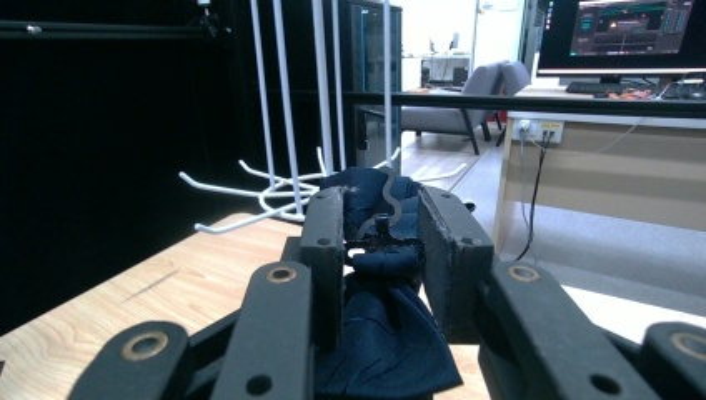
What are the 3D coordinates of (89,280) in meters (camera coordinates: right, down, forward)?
(-0.850, 0.260, 1.162)

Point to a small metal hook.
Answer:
[387,194]

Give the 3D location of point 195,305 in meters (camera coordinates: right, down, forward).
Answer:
(-0.202, 0.136, 0.467)

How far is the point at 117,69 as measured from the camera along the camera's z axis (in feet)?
3.66

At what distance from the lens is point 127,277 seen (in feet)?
1.76

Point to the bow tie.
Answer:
(378, 325)

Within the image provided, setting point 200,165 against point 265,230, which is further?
point 200,165

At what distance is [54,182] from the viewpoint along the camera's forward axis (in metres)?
1.03

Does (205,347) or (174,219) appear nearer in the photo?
(205,347)

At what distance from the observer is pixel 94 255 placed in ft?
3.81

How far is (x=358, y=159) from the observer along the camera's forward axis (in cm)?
164.0

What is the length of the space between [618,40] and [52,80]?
6.661 feet

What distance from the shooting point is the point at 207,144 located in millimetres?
1457

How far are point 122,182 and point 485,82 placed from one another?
121.58 inches

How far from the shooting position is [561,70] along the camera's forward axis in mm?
1617

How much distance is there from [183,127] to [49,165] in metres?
0.45

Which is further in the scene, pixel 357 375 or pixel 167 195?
pixel 167 195

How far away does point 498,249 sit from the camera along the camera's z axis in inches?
66.27

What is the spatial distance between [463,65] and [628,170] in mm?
3708
